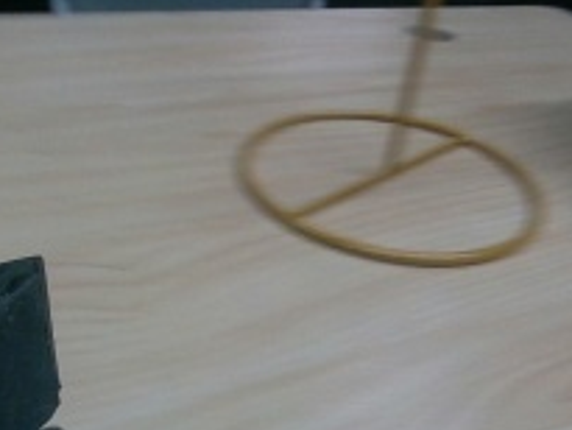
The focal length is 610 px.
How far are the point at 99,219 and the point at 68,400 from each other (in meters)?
0.103

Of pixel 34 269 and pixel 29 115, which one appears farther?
pixel 29 115

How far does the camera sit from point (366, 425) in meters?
0.184

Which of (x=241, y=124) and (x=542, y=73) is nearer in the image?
(x=241, y=124)

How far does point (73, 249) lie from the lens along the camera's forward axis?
0.814ft

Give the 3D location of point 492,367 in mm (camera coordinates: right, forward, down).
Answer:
(74, 212, 55)

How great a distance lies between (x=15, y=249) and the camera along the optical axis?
24.5 centimetres

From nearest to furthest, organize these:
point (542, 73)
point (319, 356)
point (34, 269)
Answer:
1. point (34, 269)
2. point (319, 356)
3. point (542, 73)

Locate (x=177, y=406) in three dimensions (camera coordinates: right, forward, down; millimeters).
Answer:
(-34, 184, 59)

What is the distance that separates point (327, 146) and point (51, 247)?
0.550 feet

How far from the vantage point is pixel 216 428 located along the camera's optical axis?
17.8 cm

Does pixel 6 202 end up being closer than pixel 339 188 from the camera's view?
Yes

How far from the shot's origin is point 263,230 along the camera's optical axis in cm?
27.3

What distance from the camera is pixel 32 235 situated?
253mm

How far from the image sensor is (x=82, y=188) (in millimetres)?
290

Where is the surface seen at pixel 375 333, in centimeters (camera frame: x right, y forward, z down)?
(3.3, 22.1, 4.4)

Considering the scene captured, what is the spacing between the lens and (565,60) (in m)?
0.567

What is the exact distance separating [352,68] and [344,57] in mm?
30

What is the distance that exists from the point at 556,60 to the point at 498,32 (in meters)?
0.084

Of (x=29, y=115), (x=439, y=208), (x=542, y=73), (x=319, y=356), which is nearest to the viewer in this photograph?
(x=319, y=356)

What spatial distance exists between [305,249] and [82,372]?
10.9cm

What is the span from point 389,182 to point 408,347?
12.5cm

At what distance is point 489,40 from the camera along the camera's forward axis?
59.5 cm
